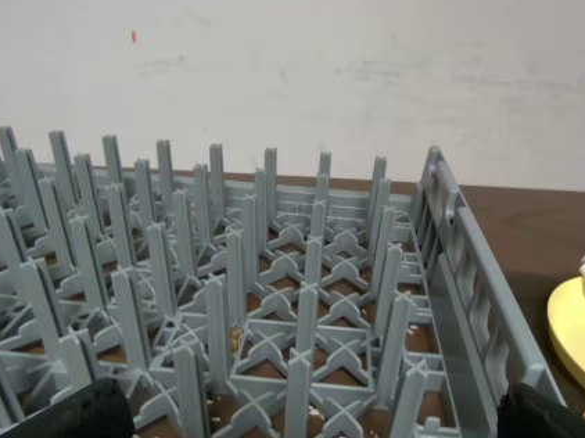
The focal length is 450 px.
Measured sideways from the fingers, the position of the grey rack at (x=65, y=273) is 211 millimeters left.
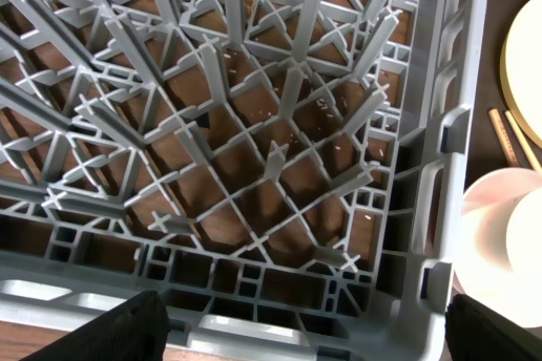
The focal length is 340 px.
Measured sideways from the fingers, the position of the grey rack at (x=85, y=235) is 160 millimeters left.
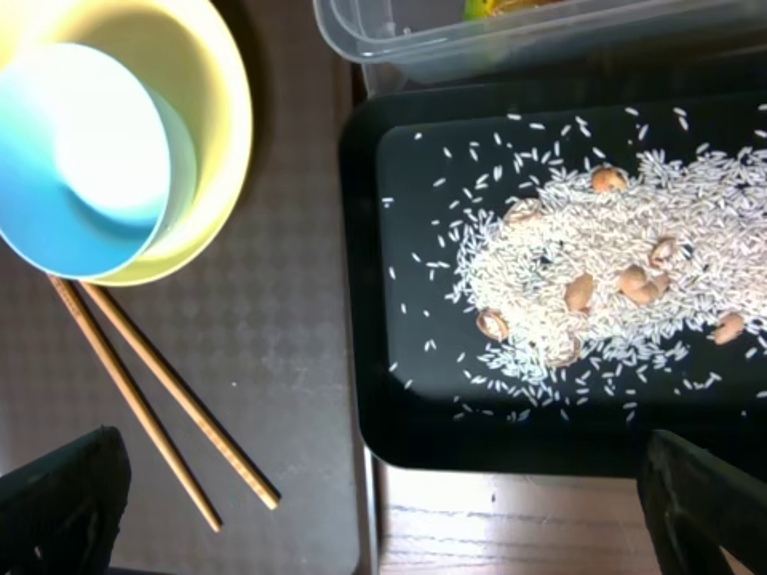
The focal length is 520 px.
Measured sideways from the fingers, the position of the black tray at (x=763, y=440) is 197 millimeters right.
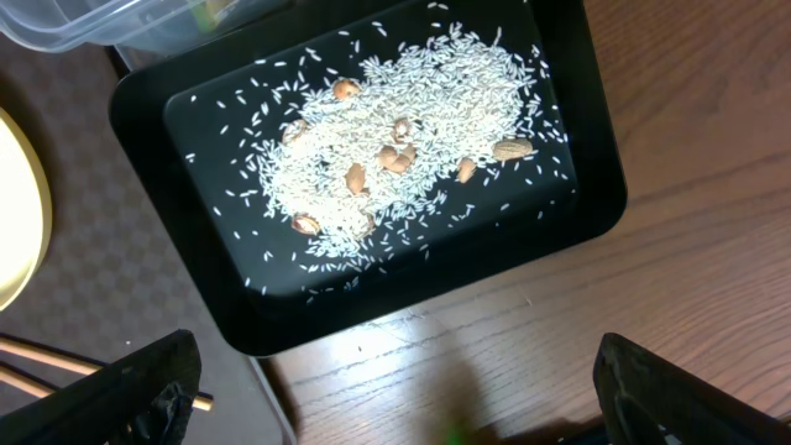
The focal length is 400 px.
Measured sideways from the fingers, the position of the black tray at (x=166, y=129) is 149 millimeters left.
